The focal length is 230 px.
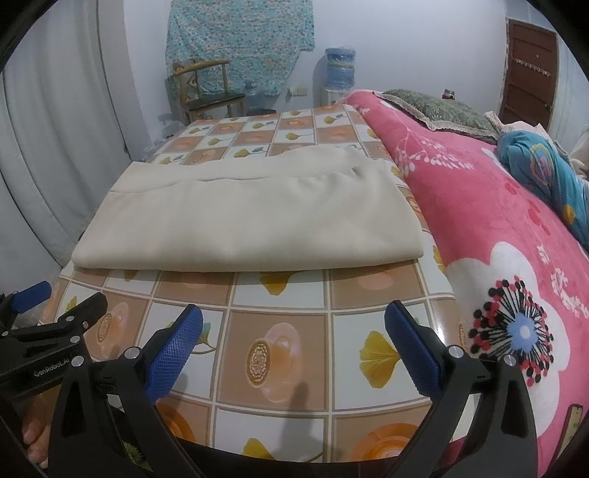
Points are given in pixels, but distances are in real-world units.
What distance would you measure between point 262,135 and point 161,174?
28.0cm

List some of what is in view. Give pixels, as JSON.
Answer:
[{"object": "pink flowered blanket", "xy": [515, 239]}]

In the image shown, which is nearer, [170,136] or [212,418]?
[212,418]

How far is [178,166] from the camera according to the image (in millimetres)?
360

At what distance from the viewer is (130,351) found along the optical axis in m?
0.064

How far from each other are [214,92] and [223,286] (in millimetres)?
2117

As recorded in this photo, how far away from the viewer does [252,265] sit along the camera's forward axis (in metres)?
0.222

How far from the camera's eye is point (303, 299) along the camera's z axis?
220mm

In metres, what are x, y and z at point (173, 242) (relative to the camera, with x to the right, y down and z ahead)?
(-0.130, 0.000, 0.224)

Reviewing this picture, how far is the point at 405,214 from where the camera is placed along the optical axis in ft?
0.795

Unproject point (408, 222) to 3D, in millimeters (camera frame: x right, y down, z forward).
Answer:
(132, -23, 235)

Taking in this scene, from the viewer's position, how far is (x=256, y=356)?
7.16 inches

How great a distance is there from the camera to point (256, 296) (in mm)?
224

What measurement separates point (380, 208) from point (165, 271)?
0.888ft

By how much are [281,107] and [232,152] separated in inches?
68.68

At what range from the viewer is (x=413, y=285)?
204 millimetres

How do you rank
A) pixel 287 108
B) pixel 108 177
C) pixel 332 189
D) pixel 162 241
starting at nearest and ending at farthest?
1. pixel 162 241
2. pixel 332 189
3. pixel 108 177
4. pixel 287 108

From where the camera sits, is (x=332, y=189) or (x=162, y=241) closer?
(x=162, y=241)
